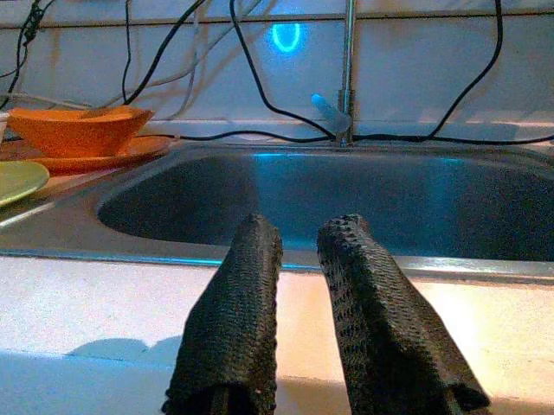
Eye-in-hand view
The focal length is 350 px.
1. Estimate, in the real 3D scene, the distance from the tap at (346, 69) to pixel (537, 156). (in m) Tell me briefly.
0.290 m
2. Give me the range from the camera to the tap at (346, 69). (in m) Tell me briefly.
0.518 m from the camera.
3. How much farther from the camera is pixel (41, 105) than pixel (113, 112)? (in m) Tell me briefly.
Around 0.123 m, I think.
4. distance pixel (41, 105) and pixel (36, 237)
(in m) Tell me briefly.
Just about 0.554 m.
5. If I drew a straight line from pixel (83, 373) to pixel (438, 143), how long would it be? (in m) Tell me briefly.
About 0.569 m apart.
